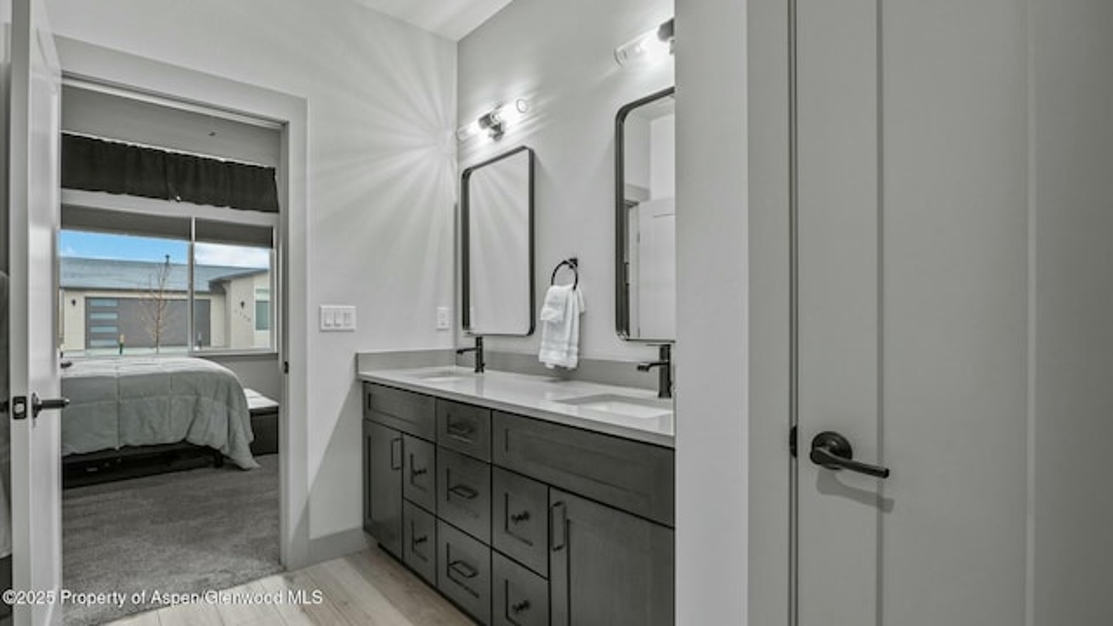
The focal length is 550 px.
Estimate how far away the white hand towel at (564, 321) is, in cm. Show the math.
Edge pixels: (565, 284), (555, 367)
Physical span ≈ 34.7 cm
Span in the image = sqrt((565 - 555)^2 + (367 - 284)^2) = 84 px
Depth = focal length * physical span / span in the image = 550 * 34.7 / 84 = 227.2 cm
